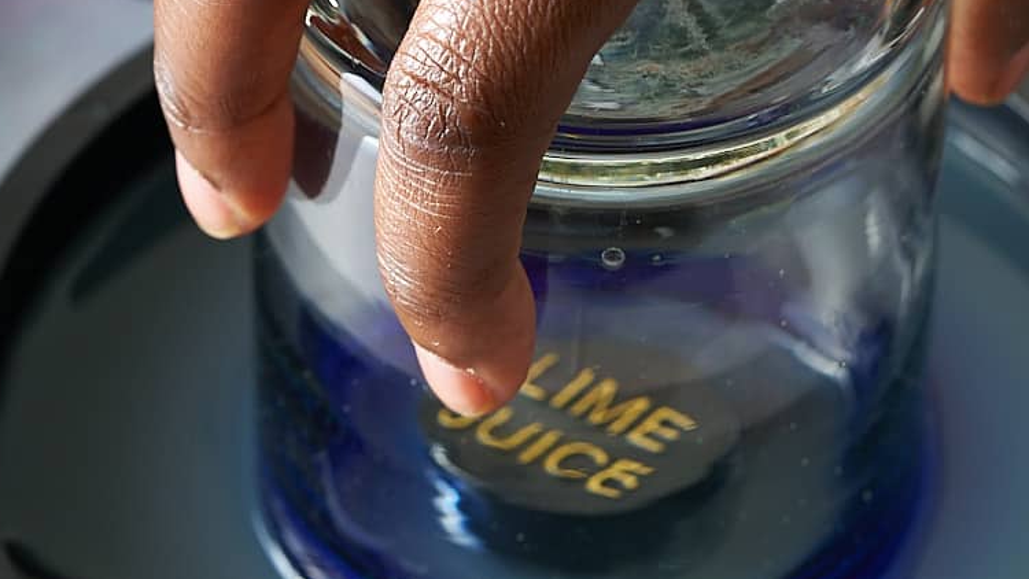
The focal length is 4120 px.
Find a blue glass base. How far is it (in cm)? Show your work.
Position in the image: (608, 509)
Edge pixels: (264, 485), (914, 515)
Apparent size = √((914 - 264)² + (515 - 485)²) = 651 px
True size ≈ 7.7 cm
Depth = focal length × true size / apparent size = 4120 × 7.7 / 651 = 48.7 cm
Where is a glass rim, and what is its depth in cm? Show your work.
Position in the image: (688, 135)
Edge pixels: (367, 135), (944, 11)
Apparent size = √((944 - 367)² + (135 - 11)²) = 590 px
True size ≈ 6.5 cm
Depth = focal length × true size / apparent size = 4120 × 6.5 / 590 = 45.4 cm
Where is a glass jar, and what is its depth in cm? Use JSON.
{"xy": [644, 298], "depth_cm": 46.4}
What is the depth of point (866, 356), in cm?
48.7
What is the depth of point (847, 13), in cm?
46.1
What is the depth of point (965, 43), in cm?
47.7
